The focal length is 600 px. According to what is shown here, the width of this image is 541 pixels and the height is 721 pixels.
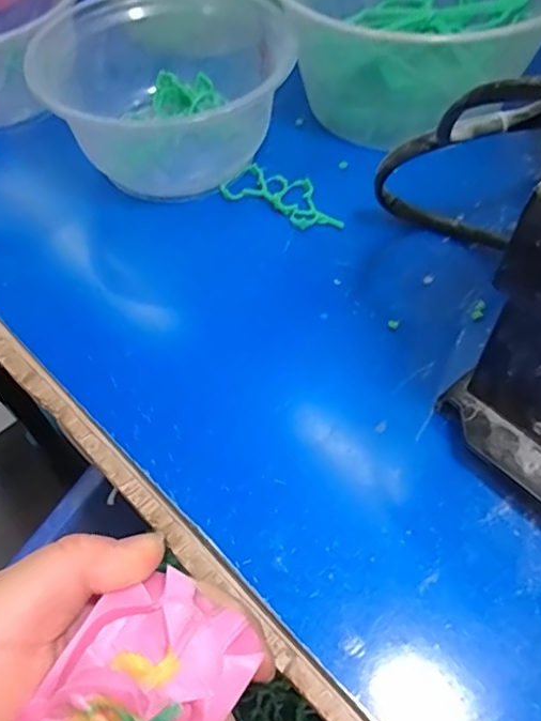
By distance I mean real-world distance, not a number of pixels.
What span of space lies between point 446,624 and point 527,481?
2.34 inches

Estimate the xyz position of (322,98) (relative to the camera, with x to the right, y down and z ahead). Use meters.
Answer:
(0.030, -0.150, 0.360)

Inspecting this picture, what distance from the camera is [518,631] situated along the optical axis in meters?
0.198

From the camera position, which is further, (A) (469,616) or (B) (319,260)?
(B) (319,260)

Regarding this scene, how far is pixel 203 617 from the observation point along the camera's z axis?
0.171 metres

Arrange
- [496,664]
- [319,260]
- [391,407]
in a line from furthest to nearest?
[319,260] → [391,407] → [496,664]

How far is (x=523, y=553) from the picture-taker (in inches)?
8.47

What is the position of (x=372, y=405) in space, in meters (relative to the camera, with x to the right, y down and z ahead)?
(0.044, 0.020, 0.256)

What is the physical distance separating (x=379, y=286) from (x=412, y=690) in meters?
0.180

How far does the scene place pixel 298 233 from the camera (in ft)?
1.044

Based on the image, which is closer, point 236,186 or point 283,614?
point 283,614

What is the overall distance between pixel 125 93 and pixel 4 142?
0.085m

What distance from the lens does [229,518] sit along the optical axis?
0.742 ft

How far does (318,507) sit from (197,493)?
0.157ft

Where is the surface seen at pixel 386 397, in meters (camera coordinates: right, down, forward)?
(0.050, 0.016, 0.258)

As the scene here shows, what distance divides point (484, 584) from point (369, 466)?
6.0 centimetres

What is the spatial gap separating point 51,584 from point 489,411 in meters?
0.169

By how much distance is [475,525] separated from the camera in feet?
0.729

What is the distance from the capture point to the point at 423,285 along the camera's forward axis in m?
0.297

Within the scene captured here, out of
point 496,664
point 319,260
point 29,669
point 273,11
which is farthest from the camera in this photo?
point 273,11

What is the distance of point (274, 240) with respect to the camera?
317 mm

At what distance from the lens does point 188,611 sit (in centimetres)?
17.0
